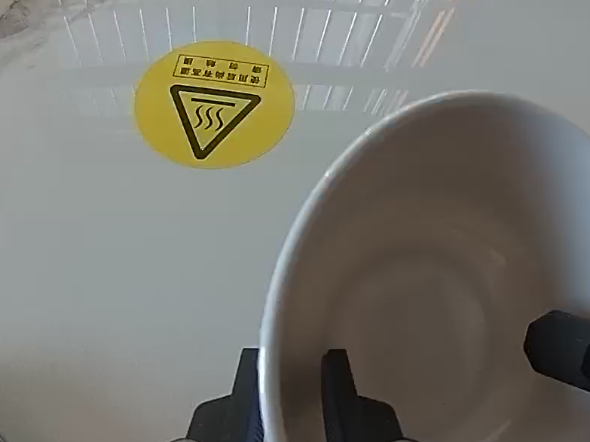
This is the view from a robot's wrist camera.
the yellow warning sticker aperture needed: 0.098 meters
